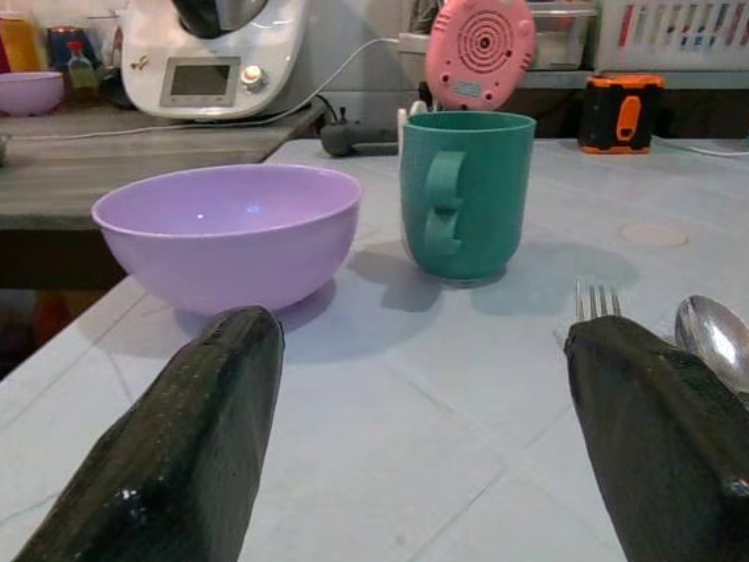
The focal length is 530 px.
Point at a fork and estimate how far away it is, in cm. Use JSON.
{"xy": [593, 304], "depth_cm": 31.4}
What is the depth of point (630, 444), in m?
0.077
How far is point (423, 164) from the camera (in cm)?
29.8
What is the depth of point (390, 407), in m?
0.231
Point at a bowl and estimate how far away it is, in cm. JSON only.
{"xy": [215, 238], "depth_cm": 22.7}
